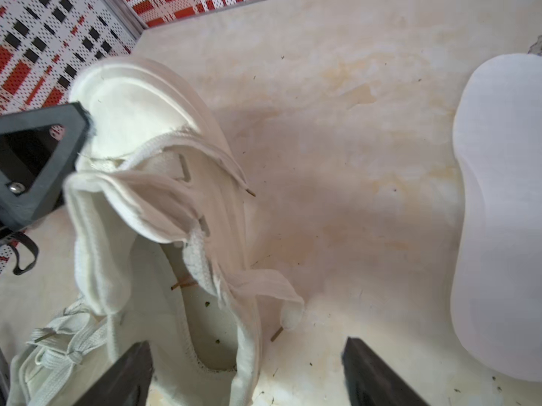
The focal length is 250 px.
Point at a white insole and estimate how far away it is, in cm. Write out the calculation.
Location: (522, 217)
Opposite edges: (522, 379), (527, 54)
Size in pixels = √((527 − 522)² + (379 − 54)²) = 325 px
Real size ≈ 25.0 cm
Depth = focal length × real size ÷ size in pixels = 250 × 25.0 ÷ 325 = 19.2 cm
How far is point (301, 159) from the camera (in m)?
0.293
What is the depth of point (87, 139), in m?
0.168
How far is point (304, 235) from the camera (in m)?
0.258
